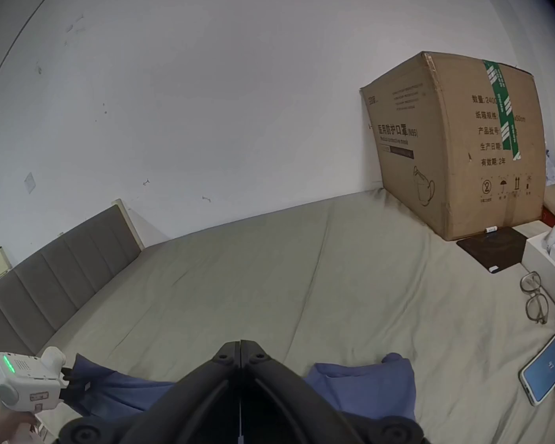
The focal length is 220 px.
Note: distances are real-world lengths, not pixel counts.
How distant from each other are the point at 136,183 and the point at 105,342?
1.007 meters

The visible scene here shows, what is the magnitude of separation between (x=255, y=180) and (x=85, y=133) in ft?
3.975

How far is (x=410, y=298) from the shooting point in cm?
39.6

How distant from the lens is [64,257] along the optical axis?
722 mm

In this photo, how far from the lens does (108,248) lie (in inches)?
40.08

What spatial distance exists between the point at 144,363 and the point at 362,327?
1.578 ft

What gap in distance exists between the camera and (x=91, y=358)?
0.400 meters

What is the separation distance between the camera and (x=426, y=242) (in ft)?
1.814

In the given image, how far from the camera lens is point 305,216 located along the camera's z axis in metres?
0.971

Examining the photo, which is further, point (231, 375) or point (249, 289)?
point (249, 289)

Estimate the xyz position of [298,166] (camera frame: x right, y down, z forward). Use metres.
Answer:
(0.109, -0.274, 1.105)

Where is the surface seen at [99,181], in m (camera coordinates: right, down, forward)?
(-1.186, -0.319, 1.180)

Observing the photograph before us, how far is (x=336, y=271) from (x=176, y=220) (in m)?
1.039

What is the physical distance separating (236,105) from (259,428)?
1.168 meters

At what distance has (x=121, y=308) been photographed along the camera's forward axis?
0.642 metres

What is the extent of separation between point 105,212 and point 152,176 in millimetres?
367

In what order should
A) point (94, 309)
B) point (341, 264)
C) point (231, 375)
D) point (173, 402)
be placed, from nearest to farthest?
point (173, 402) < point (231, 375) < point (341, 264) < point (94, 309)

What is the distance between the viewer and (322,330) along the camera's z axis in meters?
0.390

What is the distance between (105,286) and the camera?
88.1 centimetres

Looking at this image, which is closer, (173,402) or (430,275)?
(173,402)

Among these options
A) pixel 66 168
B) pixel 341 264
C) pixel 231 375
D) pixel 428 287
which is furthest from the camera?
pixel 66 168

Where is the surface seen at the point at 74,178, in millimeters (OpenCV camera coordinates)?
(-1458, -388, 1168)

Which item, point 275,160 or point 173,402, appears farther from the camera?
point 275,160
